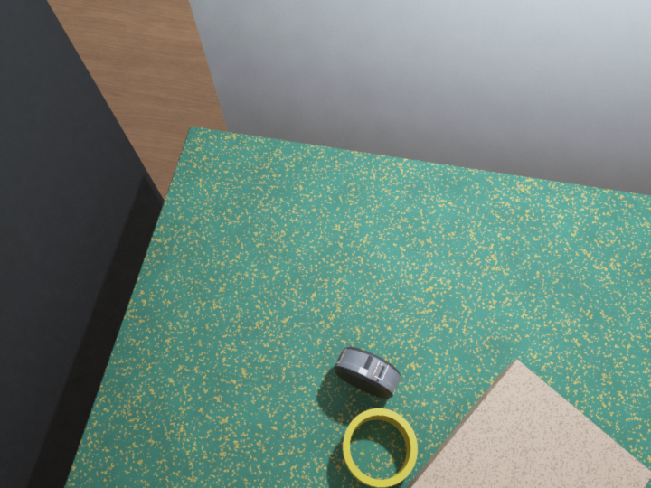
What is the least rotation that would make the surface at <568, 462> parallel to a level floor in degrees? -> 0
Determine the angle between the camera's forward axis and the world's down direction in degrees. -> 24
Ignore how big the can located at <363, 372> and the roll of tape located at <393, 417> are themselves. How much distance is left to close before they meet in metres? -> 0.015
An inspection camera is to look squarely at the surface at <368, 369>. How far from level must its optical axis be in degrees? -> 88
